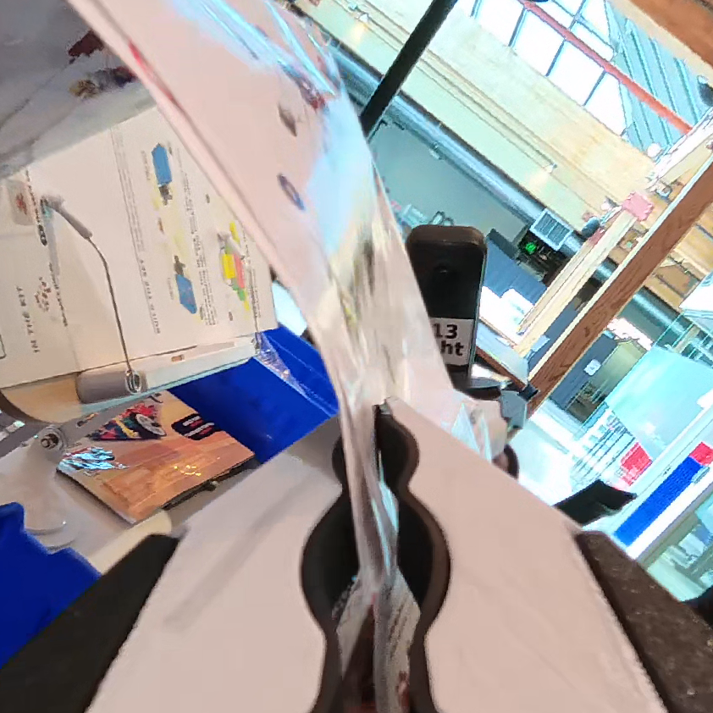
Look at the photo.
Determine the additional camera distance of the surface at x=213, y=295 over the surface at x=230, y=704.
~45.9 cm
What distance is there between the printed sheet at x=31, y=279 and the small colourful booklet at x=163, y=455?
~34.7 cm
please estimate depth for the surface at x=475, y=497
~9.9 cm
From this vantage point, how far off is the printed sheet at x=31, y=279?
~32.3 cm
